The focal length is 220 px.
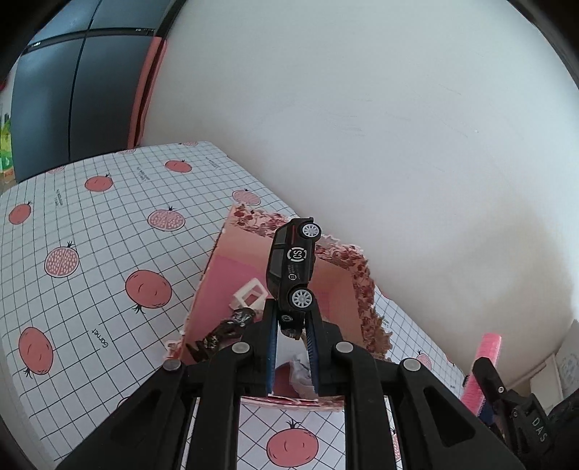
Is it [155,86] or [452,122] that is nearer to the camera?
[452,122]

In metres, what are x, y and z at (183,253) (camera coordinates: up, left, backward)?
(-0.010, 0.167, -0.329)

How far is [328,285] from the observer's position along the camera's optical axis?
1.289ft

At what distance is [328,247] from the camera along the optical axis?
34.0 centimetres

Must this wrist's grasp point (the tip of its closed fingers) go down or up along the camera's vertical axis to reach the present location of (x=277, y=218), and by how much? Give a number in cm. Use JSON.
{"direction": "up", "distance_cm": 7.5}

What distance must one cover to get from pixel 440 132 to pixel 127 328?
0.658 metres

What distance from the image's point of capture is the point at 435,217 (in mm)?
424

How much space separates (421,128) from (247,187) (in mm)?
449

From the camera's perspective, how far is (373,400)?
4.7 centimetres

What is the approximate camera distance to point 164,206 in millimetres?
377

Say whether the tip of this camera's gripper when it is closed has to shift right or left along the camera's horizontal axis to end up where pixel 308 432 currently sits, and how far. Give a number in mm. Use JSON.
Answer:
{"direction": "right", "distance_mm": 28}

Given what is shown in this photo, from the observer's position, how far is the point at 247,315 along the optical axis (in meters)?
0.260

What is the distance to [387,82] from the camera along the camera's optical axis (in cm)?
37.3

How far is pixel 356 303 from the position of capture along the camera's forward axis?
0.319m

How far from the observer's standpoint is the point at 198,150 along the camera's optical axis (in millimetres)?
583

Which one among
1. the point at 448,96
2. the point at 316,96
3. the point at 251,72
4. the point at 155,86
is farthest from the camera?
the point at 155,86

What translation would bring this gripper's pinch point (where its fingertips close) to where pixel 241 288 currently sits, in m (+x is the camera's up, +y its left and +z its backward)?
(-0.022, 0.064, -0.170)

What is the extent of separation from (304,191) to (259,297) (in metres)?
0.365

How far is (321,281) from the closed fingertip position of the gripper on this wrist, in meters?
0.266

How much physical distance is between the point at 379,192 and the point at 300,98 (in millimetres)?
328

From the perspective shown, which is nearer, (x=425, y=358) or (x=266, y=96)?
(x=425, y=358)

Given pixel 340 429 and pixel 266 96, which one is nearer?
pixel 340 429

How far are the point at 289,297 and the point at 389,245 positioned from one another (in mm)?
475

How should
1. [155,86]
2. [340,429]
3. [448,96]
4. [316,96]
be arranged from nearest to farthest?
1. [340,429]
2. [448,96]
3. [316,96]
4. [155,86]

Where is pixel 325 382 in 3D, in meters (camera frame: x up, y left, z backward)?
(-0.045, -0.013, -0.064)

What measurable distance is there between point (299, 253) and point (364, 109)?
19.32 inches

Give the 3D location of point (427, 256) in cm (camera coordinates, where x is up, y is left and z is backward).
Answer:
(-2.2, -33.8, -45.9)
